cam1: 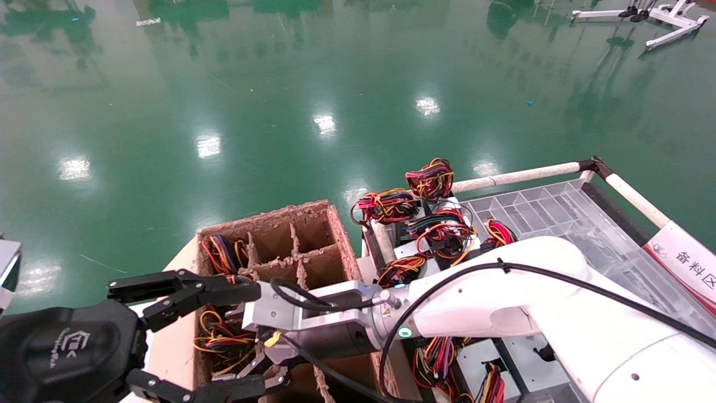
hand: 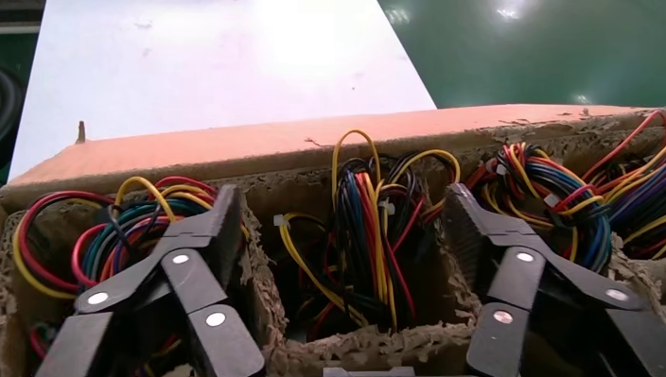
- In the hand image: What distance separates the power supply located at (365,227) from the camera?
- 189 mm
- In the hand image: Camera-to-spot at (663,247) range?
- 245 mm
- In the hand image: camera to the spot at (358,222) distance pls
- 190 mm
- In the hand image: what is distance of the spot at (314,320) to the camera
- 199 mm
